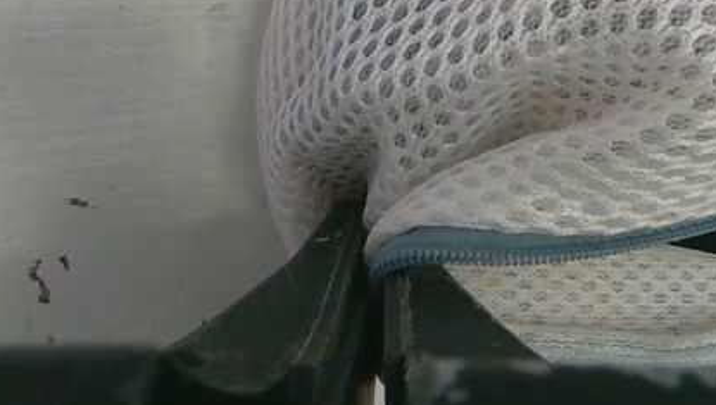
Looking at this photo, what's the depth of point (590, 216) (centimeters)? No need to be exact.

Approximately 10 centimeters

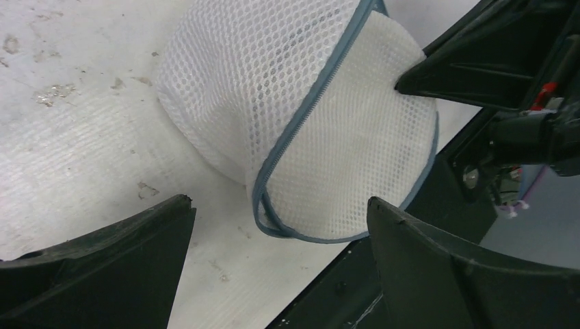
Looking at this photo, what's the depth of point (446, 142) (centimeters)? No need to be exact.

Approximately 36 centimeters

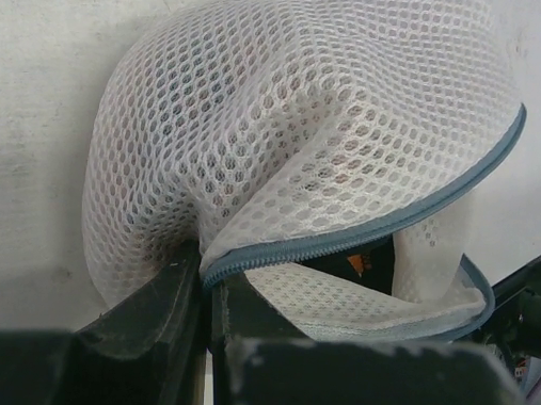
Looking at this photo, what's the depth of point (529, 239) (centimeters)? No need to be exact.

Approximately 51 centimeters

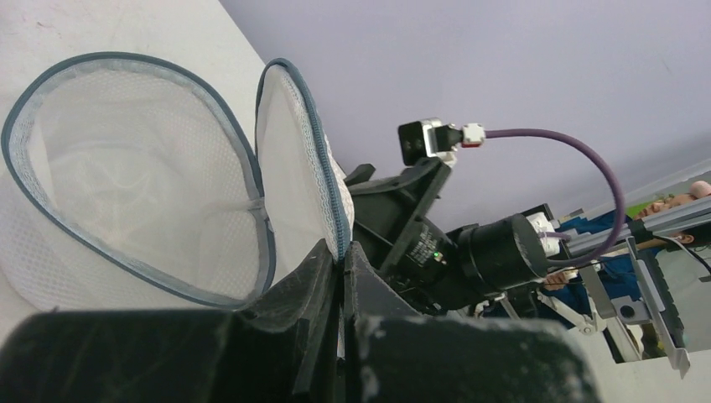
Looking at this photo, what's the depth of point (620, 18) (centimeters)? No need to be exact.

Approximately 54 centimeters

